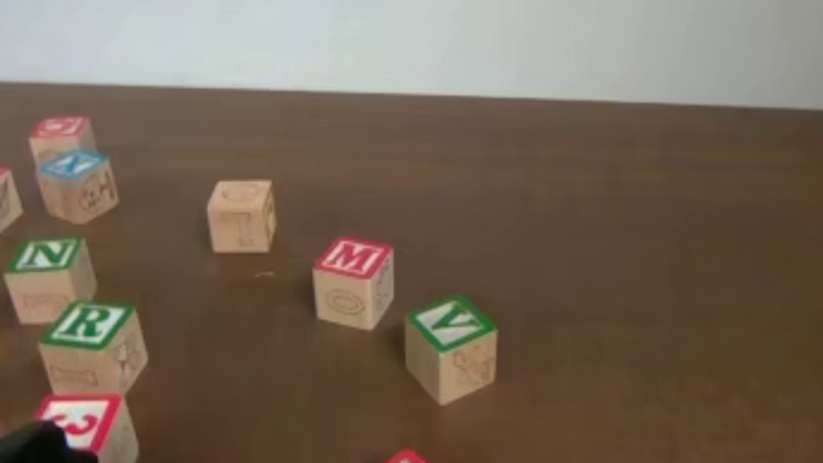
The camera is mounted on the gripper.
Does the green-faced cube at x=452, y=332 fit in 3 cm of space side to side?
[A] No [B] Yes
A

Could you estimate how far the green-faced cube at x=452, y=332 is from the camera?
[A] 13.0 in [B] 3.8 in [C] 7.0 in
A

